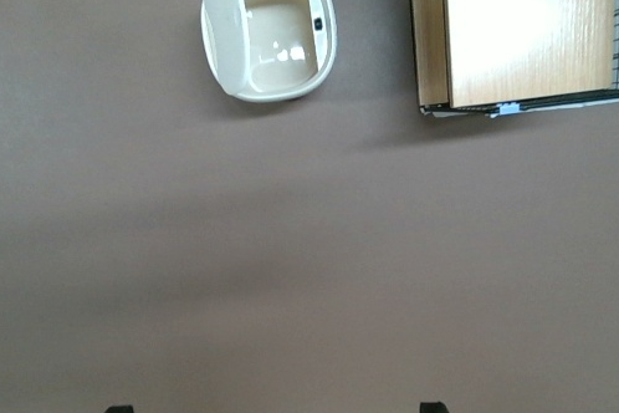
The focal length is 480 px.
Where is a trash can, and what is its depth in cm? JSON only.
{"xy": [270, 27], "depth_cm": 59.4}
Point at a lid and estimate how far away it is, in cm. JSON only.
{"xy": [220, 23], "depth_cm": 44.7}
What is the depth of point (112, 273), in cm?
68.3
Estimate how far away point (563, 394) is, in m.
0.729
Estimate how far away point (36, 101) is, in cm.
62.4
